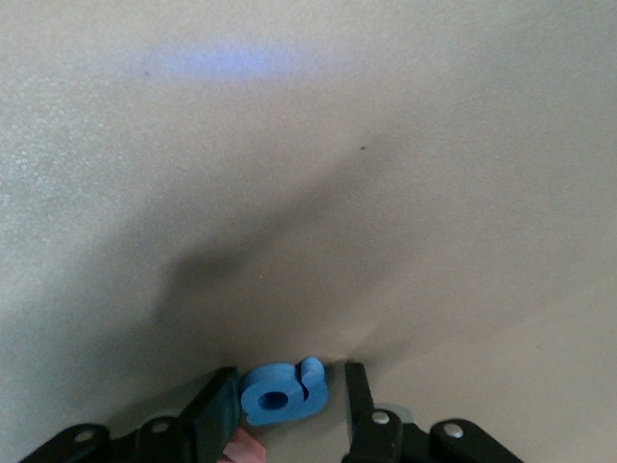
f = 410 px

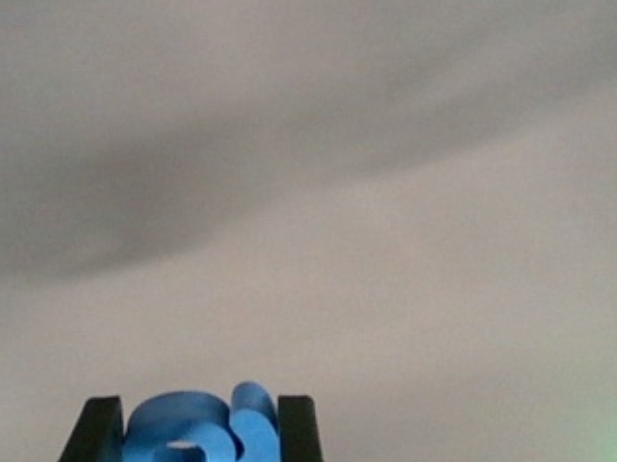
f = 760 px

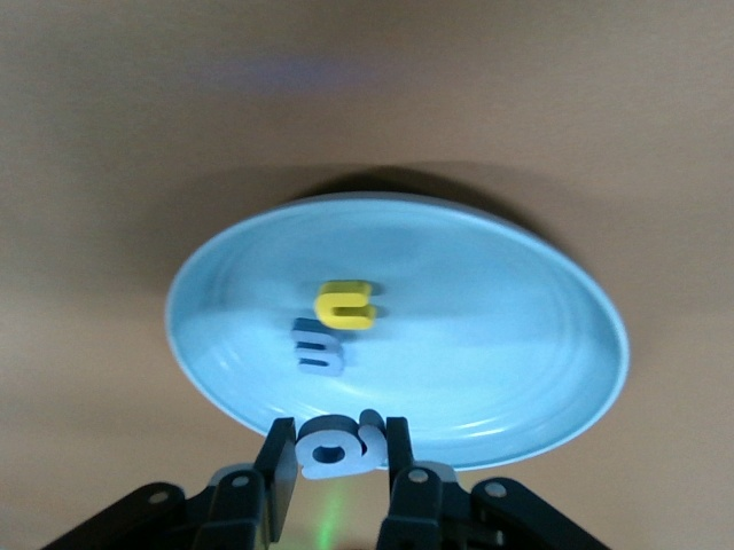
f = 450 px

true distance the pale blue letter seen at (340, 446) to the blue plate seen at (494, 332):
8.6 cm.
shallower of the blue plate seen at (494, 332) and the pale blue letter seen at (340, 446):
The pale blue letter.
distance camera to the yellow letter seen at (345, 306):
19.1 cm.
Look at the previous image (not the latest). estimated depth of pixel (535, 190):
23.7 cm.
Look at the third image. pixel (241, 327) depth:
21.1 cm.
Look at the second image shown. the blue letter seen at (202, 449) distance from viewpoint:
16.0 cm.
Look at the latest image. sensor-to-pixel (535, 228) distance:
16.0 cm.
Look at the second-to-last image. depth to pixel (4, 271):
23.6 cm.
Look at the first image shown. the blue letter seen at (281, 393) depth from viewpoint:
15.7 cm.
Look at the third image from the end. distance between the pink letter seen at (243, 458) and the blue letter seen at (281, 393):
3.5 cm.
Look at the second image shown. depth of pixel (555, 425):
35.1 cm.
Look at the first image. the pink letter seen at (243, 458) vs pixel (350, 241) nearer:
Pixel (350, 241).
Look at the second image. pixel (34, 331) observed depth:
26.1 cm.
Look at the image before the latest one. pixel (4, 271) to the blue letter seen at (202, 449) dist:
11.1 cm.
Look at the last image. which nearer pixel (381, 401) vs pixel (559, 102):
Pixel (559, 102).
